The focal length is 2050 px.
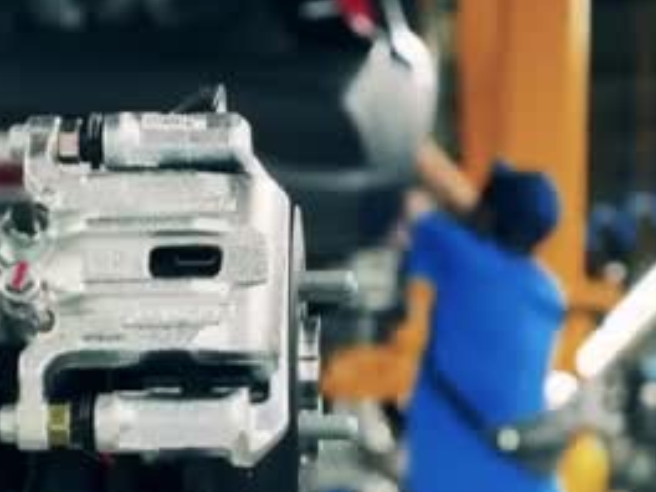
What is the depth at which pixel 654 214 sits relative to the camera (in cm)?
1804

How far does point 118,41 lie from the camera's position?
364cm

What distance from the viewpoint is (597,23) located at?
64.3 ft

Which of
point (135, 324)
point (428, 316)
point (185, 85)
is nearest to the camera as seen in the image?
point (135, 324)

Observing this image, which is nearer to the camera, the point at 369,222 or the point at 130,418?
the point at 130,418

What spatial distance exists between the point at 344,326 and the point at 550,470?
611 mm

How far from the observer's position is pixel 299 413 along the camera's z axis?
4.64ft

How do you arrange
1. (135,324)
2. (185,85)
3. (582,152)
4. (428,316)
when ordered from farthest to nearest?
(582,152) > (428,316) > (185,85) > (135,324)

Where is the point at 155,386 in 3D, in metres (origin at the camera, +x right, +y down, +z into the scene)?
(-0.11, 0.09, 1.30)

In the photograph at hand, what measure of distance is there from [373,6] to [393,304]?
1195 millimetres

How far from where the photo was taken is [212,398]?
1.27 m

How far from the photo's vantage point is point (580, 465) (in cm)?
618

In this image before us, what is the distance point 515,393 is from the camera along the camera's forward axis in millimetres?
4435

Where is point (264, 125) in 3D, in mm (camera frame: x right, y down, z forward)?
(-111, -210, 3577)

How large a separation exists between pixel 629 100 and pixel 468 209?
57.2 ft

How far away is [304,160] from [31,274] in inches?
90.2

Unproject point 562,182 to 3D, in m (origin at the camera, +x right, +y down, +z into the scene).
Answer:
(0.69, -0.19, 6.06)

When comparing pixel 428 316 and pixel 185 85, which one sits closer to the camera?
pixel 185 85

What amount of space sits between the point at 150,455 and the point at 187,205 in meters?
0.18

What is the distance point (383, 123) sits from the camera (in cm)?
367

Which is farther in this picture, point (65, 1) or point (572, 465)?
point (572, 465)

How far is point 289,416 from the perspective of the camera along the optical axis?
52.8 inches

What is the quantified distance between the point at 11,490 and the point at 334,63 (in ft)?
7.80
